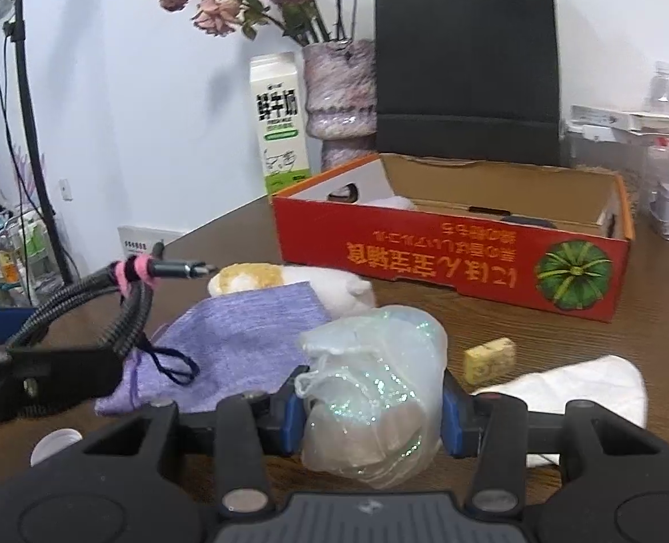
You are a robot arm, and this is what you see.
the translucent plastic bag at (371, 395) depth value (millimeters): 107
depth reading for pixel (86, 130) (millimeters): 1161
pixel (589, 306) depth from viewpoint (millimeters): 278
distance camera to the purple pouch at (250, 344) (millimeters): 234
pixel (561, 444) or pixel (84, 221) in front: pixel (561, 444)
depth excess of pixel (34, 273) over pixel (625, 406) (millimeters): 1228
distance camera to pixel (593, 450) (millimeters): 62
